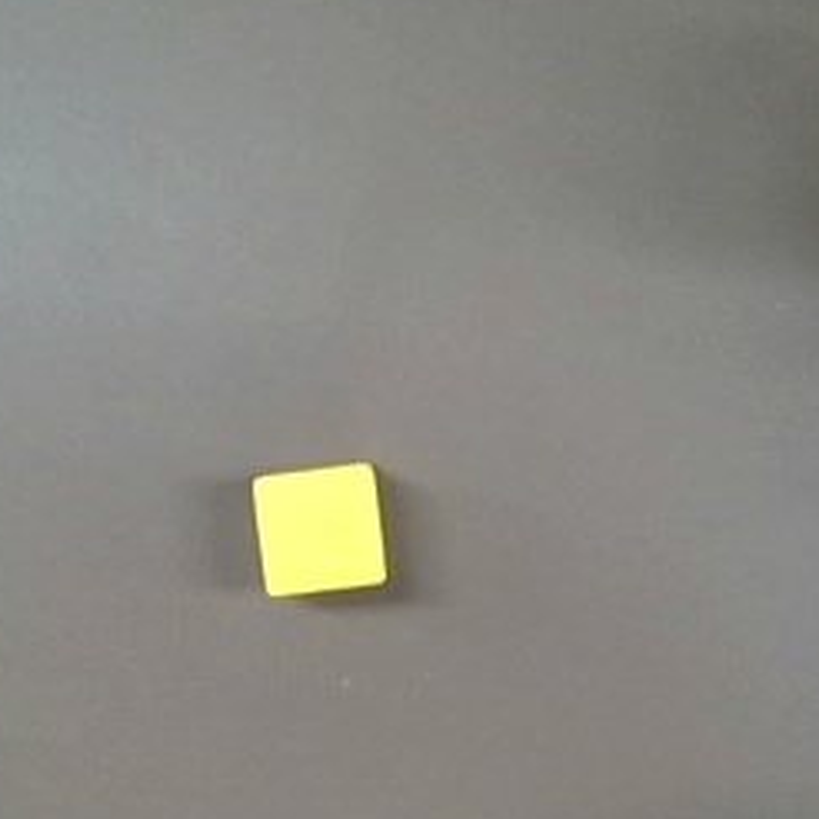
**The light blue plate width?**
Not found.

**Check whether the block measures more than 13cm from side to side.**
No.

